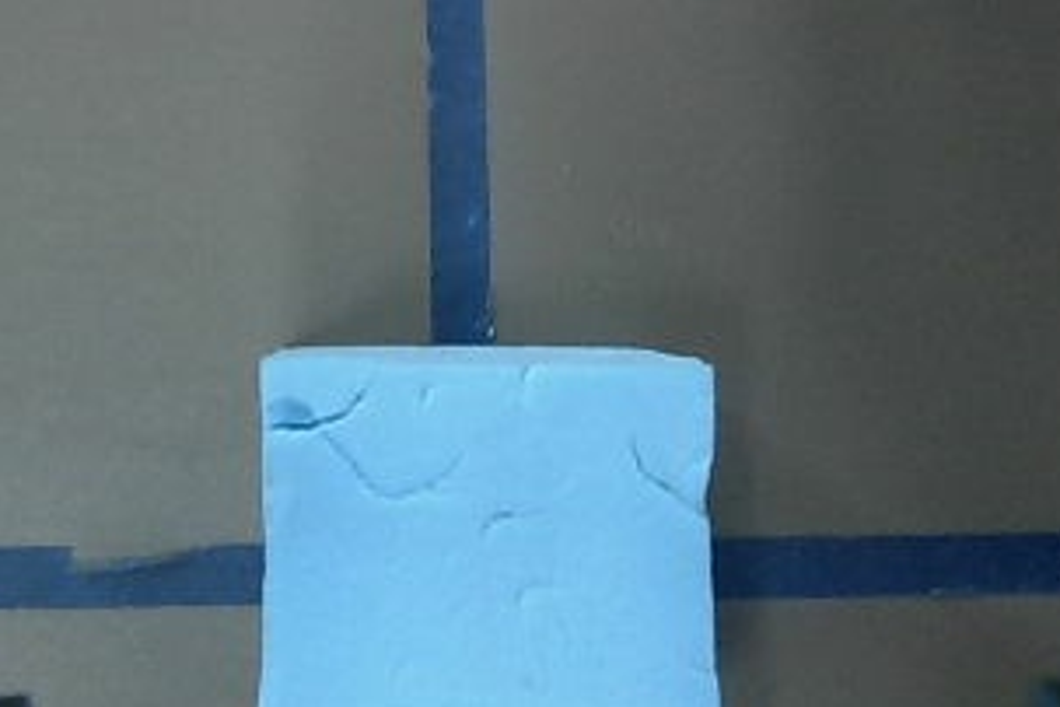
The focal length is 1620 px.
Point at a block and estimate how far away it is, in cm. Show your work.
Location: (491, 670)
Opposite edges: (264, 602), (711, 602)
Apparent span = 711 - 264 = 447 px
Actual span ~ 5.7 cm
Depth = focal length * actual span / apparent span = 1620 * 5.7 / 447 = 20.7 cm
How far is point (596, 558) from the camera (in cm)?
20.8
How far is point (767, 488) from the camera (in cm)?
24.0
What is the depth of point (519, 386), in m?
0.210
